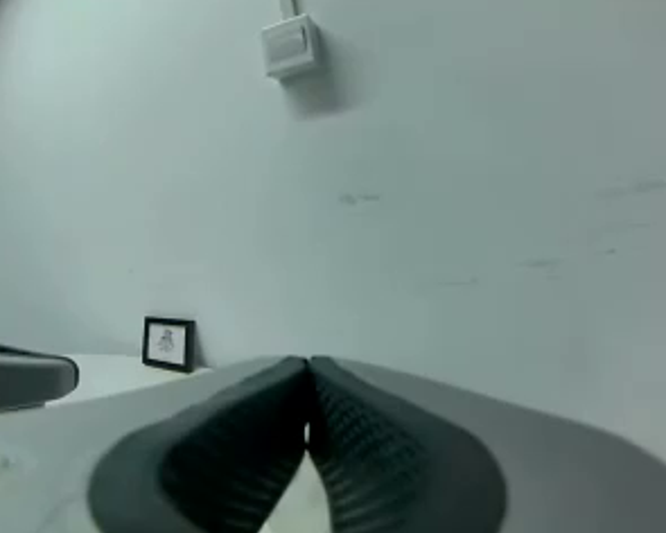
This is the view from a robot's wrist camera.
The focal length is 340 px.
The spot at (120, 48) is at a depth of 24.0 inches.
The distance from the camera to the spot at (12, 21) is 29.2 inches.
From the viewpoint of this photo, the spot at (55, 143) is 29.9 inches away.
A straight line from the spot at (459, 265) to the spot at (527, 55) would be 13.3 inches long.
The z-distance from the camera to the spot at (527, 55) is 16.0 inches.
Of the pair the spot at (269, 328) and the spot at (459, 265), the one farther out is the spot at (269, 328).
The z-distance from the camera to the spot at (414, 238) is 21.0 inches.
